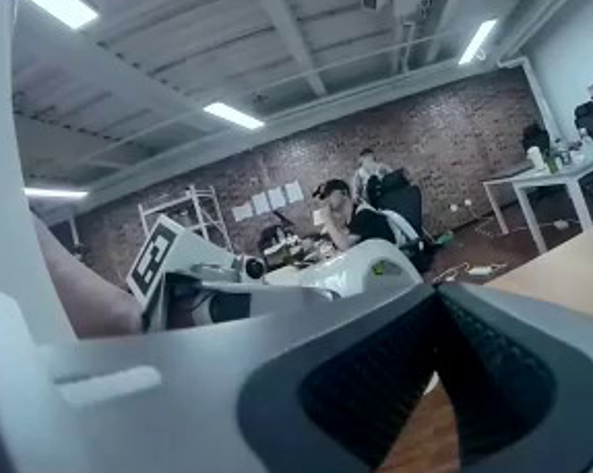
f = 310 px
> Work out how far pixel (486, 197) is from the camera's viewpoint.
4.01 meters.
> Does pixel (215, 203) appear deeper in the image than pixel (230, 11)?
Yes.
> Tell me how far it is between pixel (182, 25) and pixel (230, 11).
0.43 meters.
